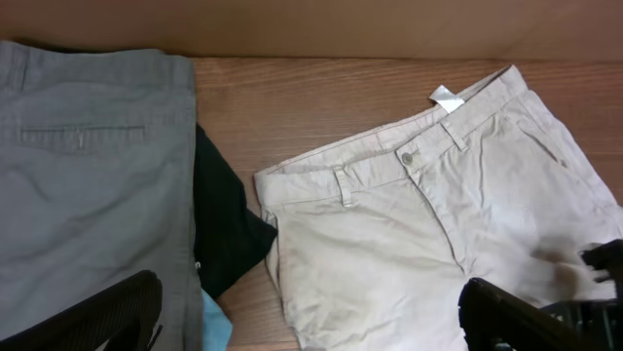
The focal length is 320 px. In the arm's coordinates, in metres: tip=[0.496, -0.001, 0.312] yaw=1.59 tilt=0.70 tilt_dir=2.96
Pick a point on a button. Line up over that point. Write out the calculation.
Button: at (407, 159)
Going straight down, the gripper lands at: (270, 257)
Gap right in the image ≈ 0.192 m
Gap up in the image ≈ 0.139 m
Image right, in the arm's axes = (cos(yaw), sin(yaw)) = (cos(1.59), sin(1.59)) = (-0.019, 1.000)
Image up, in the arm's axes = (-sin(yaw), cos(yaw)) = (-1.000, -0.019)
Move = gap right · image right + gap up · image up = 0.192 · (-0.019, 1.000) + 0.139 · (-1.000, -0.019) = (-0.143, 0.189) m
New position = tip + move = (0.496, -0.001) + (-0.143, 0.189) = (0.353, 0.188) m
Length of the move = √((-0.143)² + 0.189²) = 0.237 m
Lined up before moving (within 0.02 m)? 0.237 ≥ 0.02, so no
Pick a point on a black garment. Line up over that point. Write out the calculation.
Black garment: at (235, 238)
Going straight down, the gripper lands at: (270, 257)
Gap right in the image ≈ -0.046 m
Gap up in the image ≈ 0.024 m
Image right, in the arm's axes = (cos(yaw), sin(yaw)) = (cos(1.59), sin(1.59)) = (-0.019, 1.000)
Image up, in the arm's axes = (-sin(yaw), cos(yaw)) = (-1.000, -0.019)
Move = gap right · image right + gap up · image up = -0.046 · (-0.019, 1.000) + 0.024 · (-1.000, -0.019) = (-0.023, -0.046) m
New position = tip + move = (0.496, -0.001) + (-0.023, -0.046) = (0.473, -0.047) m
Length of the move = √((-0.023)² + (-0.046)²) = 0.051 m
Lined up before moving (within 0.02 m)? 0.051 ≥ 0.02, so no
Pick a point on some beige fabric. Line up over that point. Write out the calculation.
Beige fabric: at (472, 191)
Going straight down, the gripper lands at: (270, 257)
Gap right in the image ≈ 0.292 m
Gap up in the image ≈ 0.096 m
Image right, in the arm's axes = (cos(yaw), sin(yaw)) = (cos(1.59), sin(1.59)) = (-0.019, 1.000)
Image up, in the arm's axes = (-sin(yaw), cos(yaw)) = (-1.000, -0.019)
Move = gap right · image right + gap up · image up = 0.292 · (-0.019, 1.000) + 0.096 · (-1.000, -0.019) = (-0.102, 0.290) m
New position = tip + move = (0.496, -0.001) + (-0.102, 0.290) = (0.394, 0.289) m
Length of the move = √((-0.102)² + 0.290²) = 0.307 m
Lined up before moving (within 0.02 m)? 0.307 ≥ 0.02, so no
